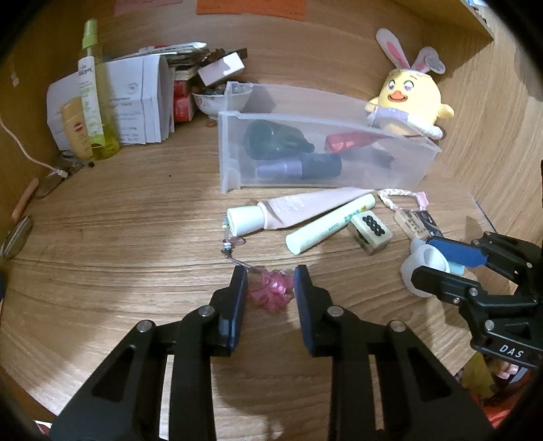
Tell me how far into the scene the domino-like block at (366, 227) sits, measured from the camera. Maybe 6.2 inches.
1.9 inches: is the pink charm at (276, 293) wider than that? Write 1 for yes and 0 for no. 0
Tell which is farther away: the pink charm at (276, 293) or the pale green tube. The pale green tube, it's more distant.
